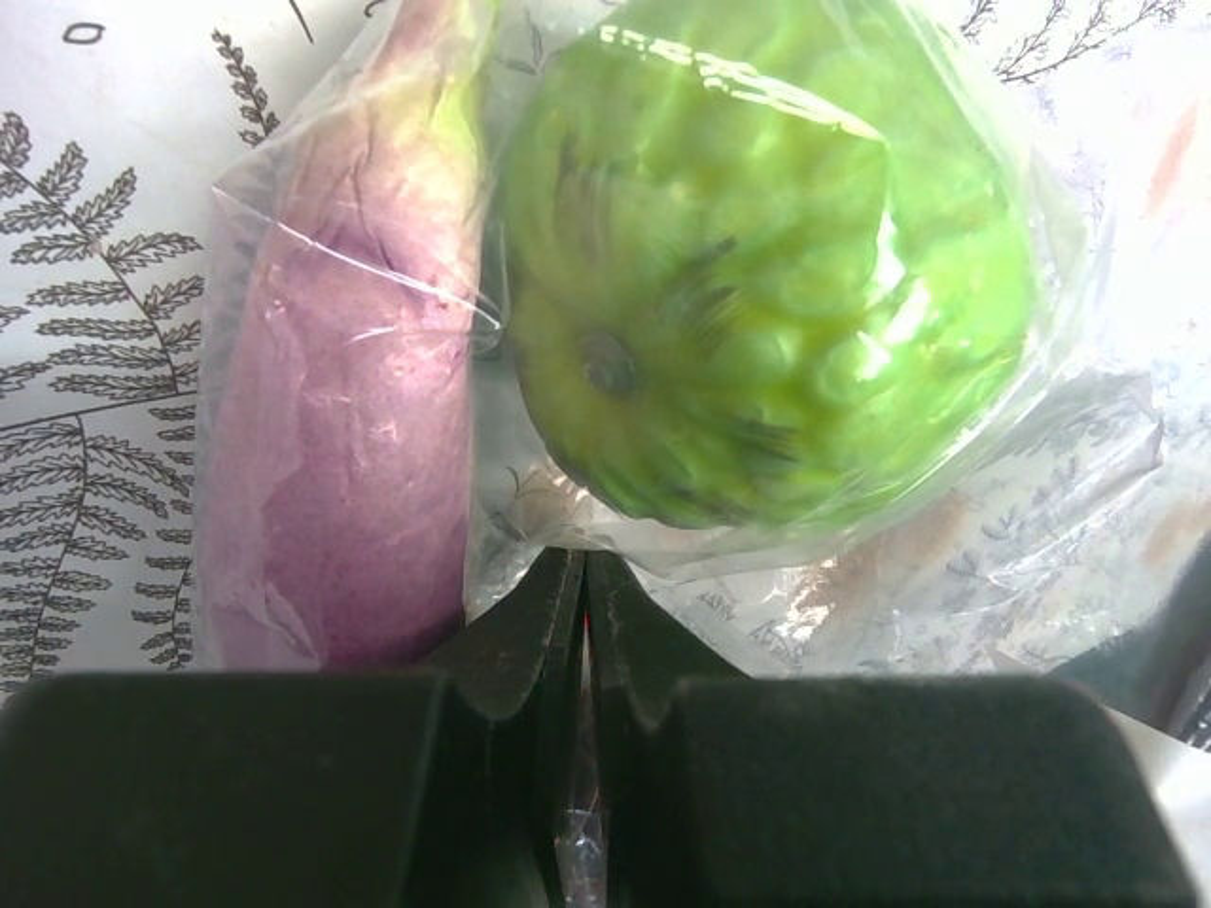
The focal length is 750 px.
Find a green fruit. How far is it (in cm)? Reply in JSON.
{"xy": [776, 288], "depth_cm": 7.9}
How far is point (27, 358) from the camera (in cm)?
9.9
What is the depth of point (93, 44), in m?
0.089
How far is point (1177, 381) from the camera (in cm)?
29.8
